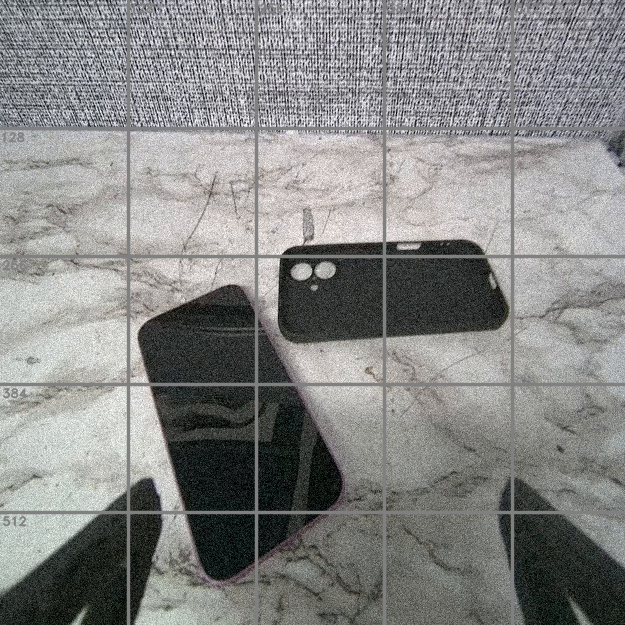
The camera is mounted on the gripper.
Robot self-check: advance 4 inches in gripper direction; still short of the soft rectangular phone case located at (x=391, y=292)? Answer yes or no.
Yes.
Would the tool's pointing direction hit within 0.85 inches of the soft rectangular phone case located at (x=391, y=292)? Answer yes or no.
No.
